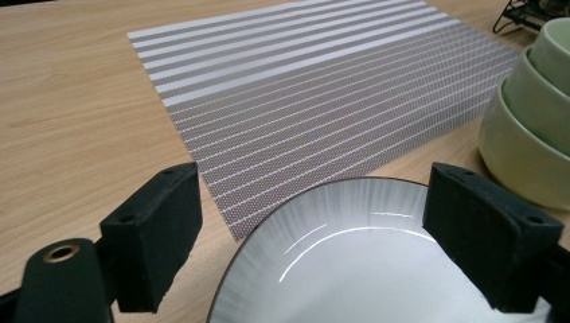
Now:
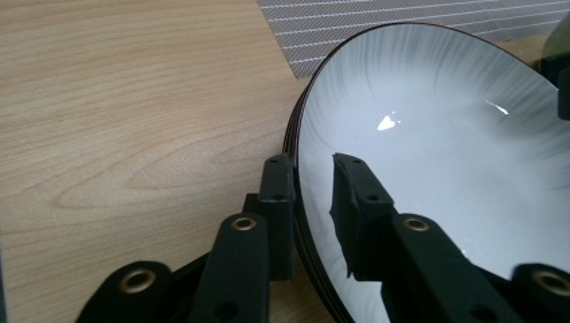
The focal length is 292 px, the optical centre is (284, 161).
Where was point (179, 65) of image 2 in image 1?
hidden
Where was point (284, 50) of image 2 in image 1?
[223, 214]
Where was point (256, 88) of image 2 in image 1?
[196, 264]
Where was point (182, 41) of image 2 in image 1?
hidden
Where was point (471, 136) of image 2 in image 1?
[417, 265]
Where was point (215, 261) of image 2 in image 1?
on the gripper
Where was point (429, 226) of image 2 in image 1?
on the gripper
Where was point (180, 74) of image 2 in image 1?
hidden
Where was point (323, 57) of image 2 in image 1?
[261, 209]
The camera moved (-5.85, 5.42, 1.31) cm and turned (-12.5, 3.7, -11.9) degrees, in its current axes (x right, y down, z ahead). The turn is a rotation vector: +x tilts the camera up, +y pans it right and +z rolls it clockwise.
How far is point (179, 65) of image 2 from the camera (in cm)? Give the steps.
Match in image 1: hidden, so can't triangulate
Depth by eye ≈ 16.8 cm
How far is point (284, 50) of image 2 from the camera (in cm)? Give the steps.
Match in image 1: (223, 214)
Lens distortion: small
With the camera's turn undone = (223, 214) rotated by (12.5, -3.7, 11.9) degrees = (201, 135)
Shift in y = 135 − 50 = 85 px
Pixels from centre = 135 − 161 = -26 px
Depth = (focal length × move down − pixels from centre × move ahead) / shift = (292 × 5.42 − (-26) × 1.31) / 85 = (1582.64 − (-34.06)) / 85 = 1616.7 / 85 = 19.0 cm
